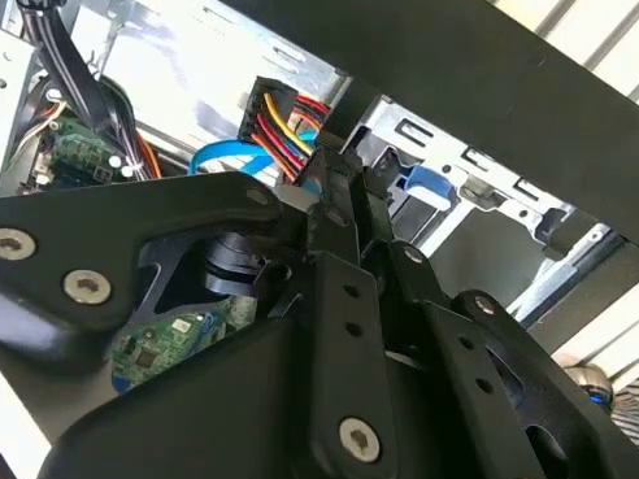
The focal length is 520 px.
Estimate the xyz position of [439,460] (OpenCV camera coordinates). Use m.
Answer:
(0.018, 0.034, 0.080)

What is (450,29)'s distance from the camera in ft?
0.455

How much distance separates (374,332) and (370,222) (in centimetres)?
5.9

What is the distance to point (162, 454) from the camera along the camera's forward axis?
6.1 cm

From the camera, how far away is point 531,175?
0.542 feet

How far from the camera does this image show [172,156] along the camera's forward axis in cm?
33.8

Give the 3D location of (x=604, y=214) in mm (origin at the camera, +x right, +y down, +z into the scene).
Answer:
(95, -8, 173)

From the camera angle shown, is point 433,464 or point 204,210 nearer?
point 433,464

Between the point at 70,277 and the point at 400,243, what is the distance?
88mm

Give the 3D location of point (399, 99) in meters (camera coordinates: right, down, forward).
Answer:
(0.024, -0.041, 0.150)

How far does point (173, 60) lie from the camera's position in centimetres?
31.4

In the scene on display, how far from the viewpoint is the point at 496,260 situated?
243 millimetres

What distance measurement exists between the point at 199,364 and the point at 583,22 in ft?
1.074

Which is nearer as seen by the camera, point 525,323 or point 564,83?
point 564,83

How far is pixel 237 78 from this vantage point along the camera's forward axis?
321mm

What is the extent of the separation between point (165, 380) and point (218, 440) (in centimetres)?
1.1

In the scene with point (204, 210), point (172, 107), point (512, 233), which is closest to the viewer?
point (204, 210)

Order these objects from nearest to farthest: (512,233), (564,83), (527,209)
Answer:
(564,83)
(527,209)
(512,233)

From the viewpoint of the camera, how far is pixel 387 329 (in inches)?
4.61

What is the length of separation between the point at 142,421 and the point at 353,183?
10.7cm

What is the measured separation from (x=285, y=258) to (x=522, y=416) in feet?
0.193

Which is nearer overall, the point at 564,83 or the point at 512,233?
the point at 564,83

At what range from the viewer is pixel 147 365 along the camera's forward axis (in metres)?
0.451
